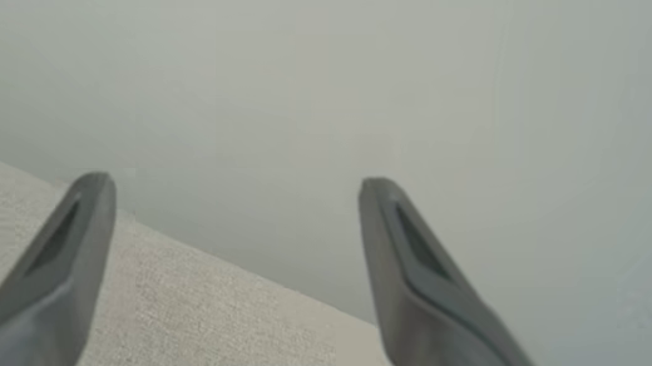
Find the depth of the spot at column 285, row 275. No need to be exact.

686 mm

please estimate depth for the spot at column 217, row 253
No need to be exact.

687 mm

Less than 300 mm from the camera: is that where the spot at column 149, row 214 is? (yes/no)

no

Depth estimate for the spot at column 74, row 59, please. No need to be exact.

598 mm

